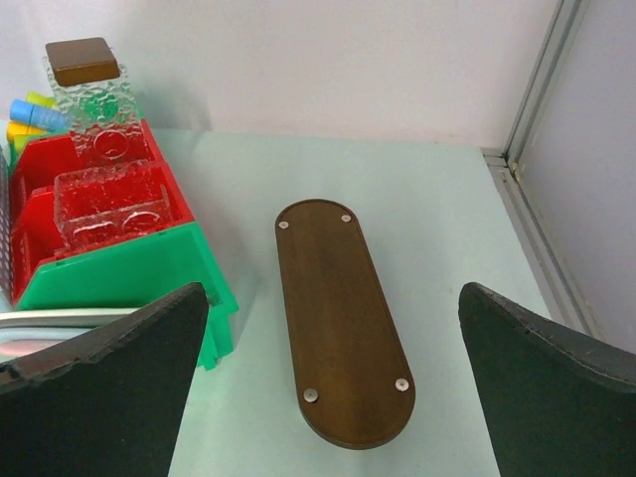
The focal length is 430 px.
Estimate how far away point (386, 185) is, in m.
0.622
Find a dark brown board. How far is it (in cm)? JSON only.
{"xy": [351, 365], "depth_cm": 38.8}
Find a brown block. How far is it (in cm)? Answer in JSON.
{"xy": [81, 59], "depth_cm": 44.8}
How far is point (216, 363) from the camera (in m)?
0.403
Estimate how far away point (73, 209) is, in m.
0.435
